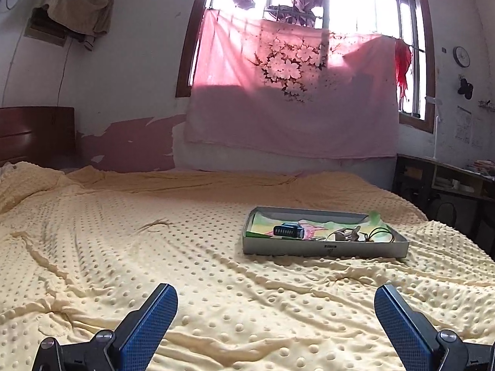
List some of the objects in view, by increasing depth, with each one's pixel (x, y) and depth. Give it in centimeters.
- gray shallow box: [398, 248]; 43.7 cm
- pink floral curtain: [263, 85]; 124.7 cm

